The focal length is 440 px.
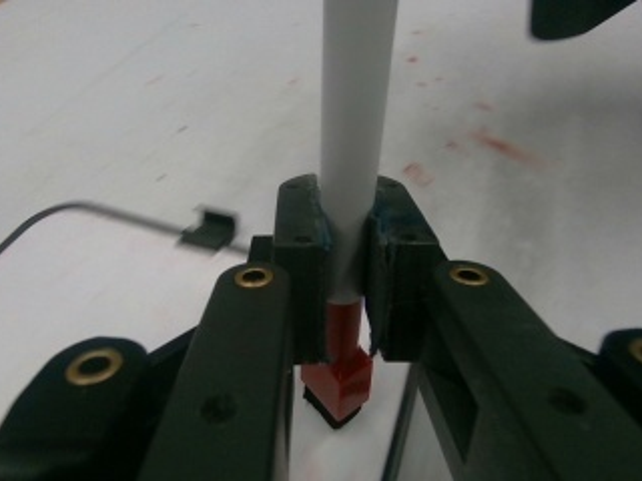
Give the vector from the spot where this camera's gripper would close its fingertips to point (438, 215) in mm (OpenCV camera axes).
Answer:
(44, -6, 68)

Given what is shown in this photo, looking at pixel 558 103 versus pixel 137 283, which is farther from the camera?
pixel 558 103

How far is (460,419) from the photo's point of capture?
67 millimetres

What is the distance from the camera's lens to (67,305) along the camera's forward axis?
0.148m

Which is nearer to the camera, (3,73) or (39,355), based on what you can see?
(39,355)

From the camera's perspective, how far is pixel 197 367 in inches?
2.09

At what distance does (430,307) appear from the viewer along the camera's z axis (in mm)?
73

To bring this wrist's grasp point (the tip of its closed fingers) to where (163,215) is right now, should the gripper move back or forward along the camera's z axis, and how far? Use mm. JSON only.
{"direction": "forward", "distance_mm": 72}

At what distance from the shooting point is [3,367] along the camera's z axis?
13.4cm

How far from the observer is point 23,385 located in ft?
0.426

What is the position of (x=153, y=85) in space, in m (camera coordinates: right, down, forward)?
(-0.098, -0.091, 0.251)

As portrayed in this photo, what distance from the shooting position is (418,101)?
0.761ft

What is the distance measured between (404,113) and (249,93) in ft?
0.283

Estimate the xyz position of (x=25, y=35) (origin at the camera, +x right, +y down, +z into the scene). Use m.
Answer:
(-0.209, -0.145, 0.302)

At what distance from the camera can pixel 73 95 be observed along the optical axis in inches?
9.72

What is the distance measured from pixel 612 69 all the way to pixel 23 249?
313 mm

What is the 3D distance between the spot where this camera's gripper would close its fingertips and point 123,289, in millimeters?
88

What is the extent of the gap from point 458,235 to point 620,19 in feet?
0.810

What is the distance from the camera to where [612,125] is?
0.215 meters

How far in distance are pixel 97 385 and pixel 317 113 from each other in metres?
0.194

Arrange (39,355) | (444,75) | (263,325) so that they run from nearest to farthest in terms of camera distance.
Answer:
(263,325), (39,355), (444,75)

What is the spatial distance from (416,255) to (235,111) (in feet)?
0.593

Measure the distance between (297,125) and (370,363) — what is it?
0.149 metres

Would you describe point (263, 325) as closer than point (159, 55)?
Yes

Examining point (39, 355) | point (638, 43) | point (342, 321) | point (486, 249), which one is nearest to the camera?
point (342, 321)

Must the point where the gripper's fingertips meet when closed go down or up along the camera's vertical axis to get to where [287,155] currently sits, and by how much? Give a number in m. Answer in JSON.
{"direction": "up", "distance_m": 0.036}

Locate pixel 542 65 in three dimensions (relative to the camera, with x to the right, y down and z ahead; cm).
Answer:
(13.0, -10.3, 25.6)
